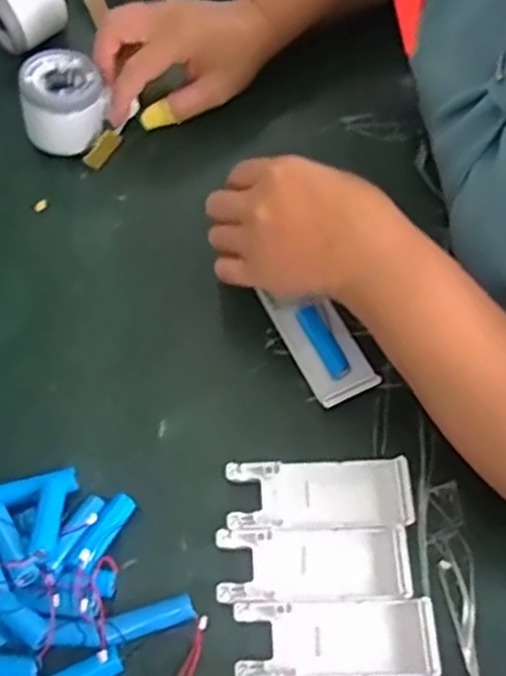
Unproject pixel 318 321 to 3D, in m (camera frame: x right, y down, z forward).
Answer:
(0.041, -0.010, 0.452)

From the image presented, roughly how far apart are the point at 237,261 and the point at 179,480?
5.34 inches

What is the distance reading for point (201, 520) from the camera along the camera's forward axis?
410 mm

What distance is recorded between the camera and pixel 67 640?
36.8 cm

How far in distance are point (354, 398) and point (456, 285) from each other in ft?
0.355

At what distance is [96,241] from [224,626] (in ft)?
0.901

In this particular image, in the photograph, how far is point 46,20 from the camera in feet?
1.891

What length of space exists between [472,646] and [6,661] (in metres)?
0.248

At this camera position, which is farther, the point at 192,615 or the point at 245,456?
the point at 245,456

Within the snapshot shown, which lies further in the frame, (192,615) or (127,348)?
(127,348)

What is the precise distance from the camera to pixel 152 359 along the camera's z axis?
1.515 feet

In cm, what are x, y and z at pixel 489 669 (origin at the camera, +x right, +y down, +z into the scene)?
(12.4, 17.4, 37.5)

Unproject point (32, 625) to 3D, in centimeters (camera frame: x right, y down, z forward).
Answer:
(-11.7, 15.3, 36.8)

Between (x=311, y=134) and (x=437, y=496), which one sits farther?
(x=311, y=134)

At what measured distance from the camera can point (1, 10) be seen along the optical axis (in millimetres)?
560

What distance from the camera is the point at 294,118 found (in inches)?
22.56

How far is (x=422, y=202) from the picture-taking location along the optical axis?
50.9 cm

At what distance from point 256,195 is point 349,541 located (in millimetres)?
204

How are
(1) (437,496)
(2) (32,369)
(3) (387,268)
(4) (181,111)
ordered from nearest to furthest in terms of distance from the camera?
(3) (387,268), (1) (437,496), (2) (32,369), (4) (181,111)

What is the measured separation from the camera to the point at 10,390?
455mm

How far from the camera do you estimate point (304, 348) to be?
0.458 meters

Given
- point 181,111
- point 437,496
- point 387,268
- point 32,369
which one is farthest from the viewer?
point 181,111

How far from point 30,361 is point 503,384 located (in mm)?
292
